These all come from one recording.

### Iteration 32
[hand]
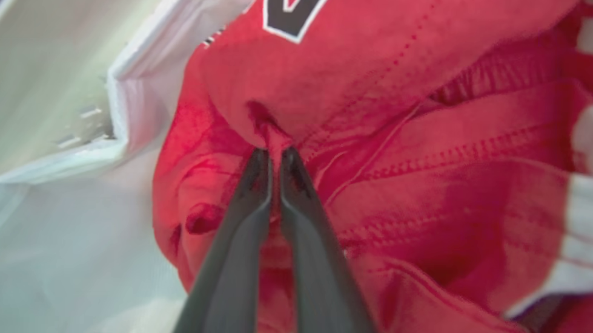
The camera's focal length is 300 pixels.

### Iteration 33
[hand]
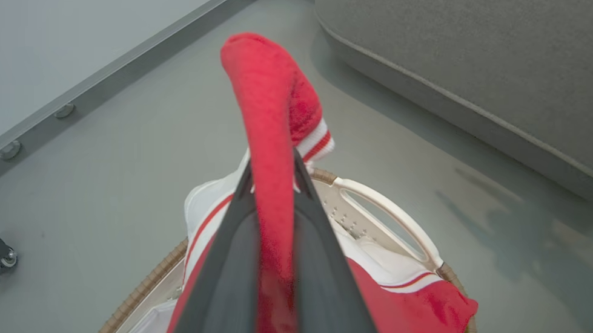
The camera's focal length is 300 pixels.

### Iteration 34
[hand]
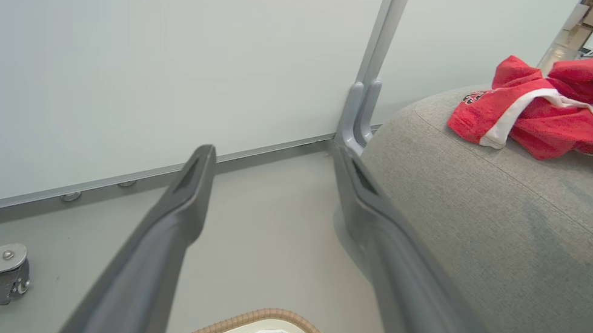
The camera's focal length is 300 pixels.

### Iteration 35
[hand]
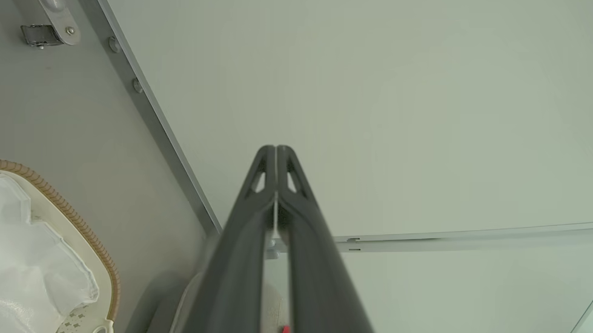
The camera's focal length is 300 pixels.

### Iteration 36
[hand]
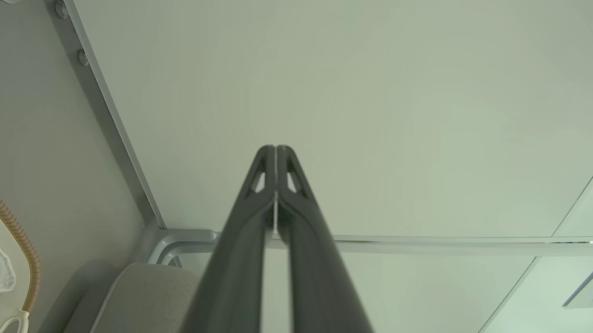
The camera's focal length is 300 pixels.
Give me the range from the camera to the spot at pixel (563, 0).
18.4 inches.
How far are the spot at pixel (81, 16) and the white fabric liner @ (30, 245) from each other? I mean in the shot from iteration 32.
2.8 inches.
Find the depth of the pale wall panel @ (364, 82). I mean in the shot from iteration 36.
22.9 inches.
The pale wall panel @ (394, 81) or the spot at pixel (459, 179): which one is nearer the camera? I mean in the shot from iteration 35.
The pale wall panel @ (394, 81).
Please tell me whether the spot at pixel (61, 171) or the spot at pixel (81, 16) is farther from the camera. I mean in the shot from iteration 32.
The spot at pixel (61, 171).
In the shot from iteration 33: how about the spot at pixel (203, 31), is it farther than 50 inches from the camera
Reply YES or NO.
NO.
